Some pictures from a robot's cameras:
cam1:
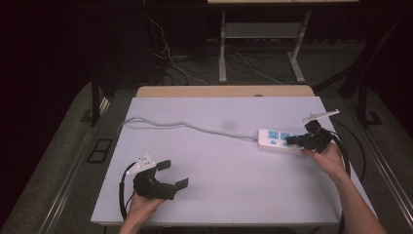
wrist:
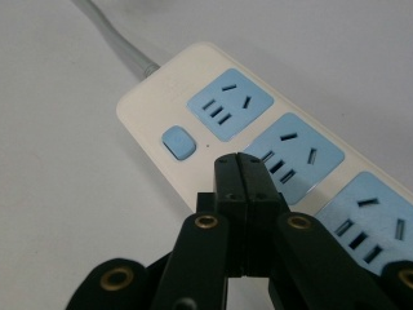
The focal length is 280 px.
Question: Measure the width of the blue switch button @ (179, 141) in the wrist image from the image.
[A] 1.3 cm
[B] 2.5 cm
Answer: [A]

